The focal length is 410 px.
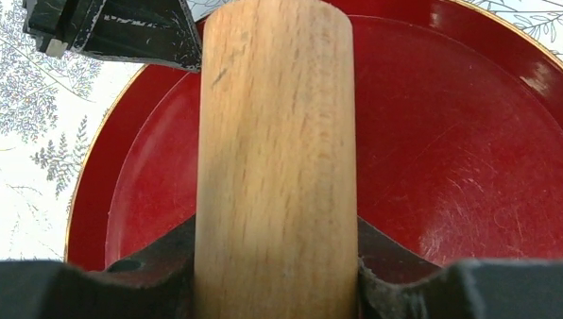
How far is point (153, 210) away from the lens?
259 millimetres

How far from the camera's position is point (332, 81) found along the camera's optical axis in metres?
0.083

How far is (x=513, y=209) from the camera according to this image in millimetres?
209

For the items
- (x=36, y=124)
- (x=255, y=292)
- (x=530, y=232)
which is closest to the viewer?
(x=255, y=292)

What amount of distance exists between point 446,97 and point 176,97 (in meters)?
0.162

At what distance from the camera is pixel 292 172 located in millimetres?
78

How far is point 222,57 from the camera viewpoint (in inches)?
3.29

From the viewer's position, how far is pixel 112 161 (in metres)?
0.259

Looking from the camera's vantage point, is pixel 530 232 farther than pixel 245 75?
Yes

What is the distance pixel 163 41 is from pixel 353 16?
0.109 m

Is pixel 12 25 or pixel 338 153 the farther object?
pixel 12 25

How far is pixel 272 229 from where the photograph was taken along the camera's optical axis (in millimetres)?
77

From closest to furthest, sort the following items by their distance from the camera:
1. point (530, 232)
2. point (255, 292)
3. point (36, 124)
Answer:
point (255, 292)
point (530, 232)
point (36, 124)

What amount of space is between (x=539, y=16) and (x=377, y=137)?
0.352ft

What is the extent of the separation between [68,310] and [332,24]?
7.3 centimetres

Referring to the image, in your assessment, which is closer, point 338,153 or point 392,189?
point 338,153

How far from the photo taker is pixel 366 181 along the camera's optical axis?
0.228 m

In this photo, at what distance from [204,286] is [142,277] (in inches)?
0.66

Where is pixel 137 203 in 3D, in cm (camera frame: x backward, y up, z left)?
(-26.2, -2.8, 9.2)

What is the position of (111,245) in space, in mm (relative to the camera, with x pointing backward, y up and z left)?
(-264, -56, 109)

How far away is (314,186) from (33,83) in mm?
293

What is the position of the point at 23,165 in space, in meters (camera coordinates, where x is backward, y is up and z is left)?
(-0.292, -0.004, 0.187)

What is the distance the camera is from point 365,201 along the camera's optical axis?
0.227 m
